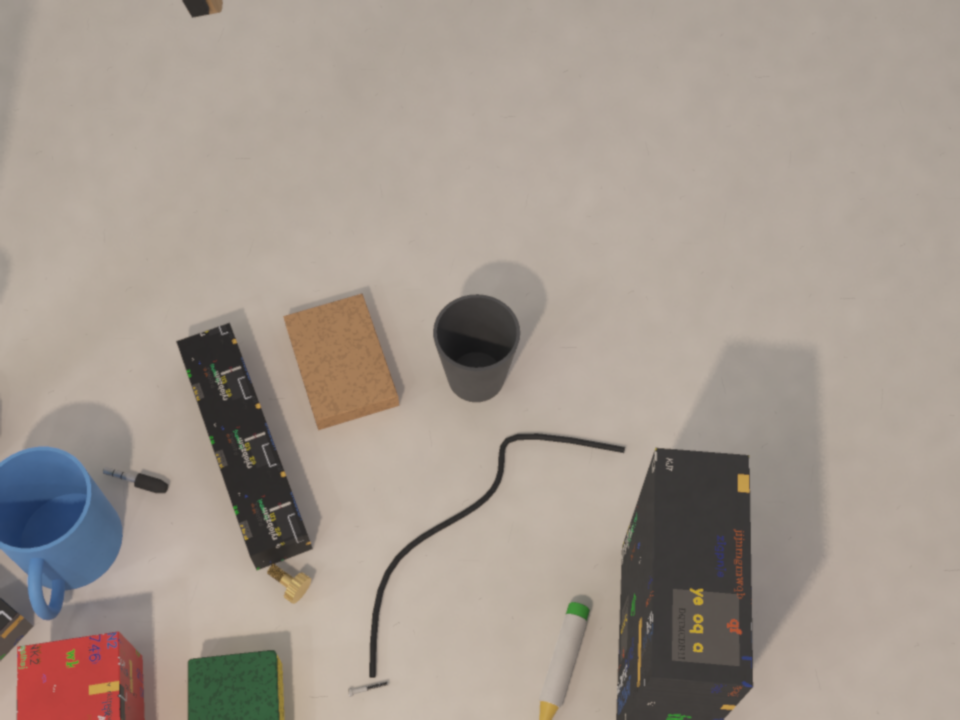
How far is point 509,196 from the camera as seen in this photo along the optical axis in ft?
3.80

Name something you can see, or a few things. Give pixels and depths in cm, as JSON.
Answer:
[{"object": "plug", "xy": [139, 480], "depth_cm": 101.4}]

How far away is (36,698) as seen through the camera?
87.3 centimetres

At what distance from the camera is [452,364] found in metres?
0.99

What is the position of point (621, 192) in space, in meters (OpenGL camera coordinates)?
(0.131, 0.156, -1.161)

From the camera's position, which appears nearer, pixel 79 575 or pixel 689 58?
pixel 79 575

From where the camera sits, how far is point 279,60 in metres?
1.23

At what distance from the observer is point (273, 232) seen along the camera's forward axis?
3.733 feet

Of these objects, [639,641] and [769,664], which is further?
[769,664]

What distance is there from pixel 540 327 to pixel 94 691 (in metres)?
0.47

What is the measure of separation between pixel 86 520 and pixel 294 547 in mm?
159

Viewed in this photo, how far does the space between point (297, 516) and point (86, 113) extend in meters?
0.48

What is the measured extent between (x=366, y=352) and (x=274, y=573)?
0.665 feet

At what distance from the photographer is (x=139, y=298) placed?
110.5 centimetres

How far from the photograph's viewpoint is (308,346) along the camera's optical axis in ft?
3.48

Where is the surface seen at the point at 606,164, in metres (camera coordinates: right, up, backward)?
(0.119, 0.184, -1.175)

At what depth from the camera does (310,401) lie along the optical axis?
40.88 inches

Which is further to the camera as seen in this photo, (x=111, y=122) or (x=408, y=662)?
(x=111, y=122)
